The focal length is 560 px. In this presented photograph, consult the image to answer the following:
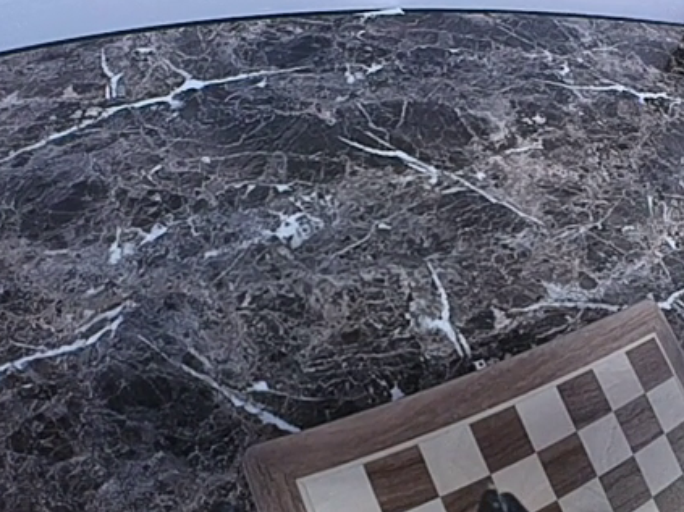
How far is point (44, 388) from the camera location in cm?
28.3

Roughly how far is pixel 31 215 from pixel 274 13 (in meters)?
0.320

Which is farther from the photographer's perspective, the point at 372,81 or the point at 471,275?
the point at 372,81

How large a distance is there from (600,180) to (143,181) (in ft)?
1.233

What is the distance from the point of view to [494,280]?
0.374 meters

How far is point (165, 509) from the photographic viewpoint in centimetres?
26.2

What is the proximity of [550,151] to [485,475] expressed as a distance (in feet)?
0.988

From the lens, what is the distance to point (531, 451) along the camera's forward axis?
278 millimetres

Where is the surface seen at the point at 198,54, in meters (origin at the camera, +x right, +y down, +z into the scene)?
(-0.127, -0.176, 0.454)

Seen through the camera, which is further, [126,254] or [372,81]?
[372,81]

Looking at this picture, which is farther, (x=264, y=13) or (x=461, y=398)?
(x=264, y=13)

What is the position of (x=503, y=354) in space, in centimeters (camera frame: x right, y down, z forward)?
(10.4, 6.4, 34.4)

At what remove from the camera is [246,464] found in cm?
25.1

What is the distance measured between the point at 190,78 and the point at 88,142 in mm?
105

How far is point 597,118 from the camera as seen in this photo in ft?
1.636

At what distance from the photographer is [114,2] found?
1.487 feet

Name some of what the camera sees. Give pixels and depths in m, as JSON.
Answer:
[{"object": "board", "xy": [561, 440], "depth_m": 0.283}]

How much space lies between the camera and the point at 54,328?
0.997 feet
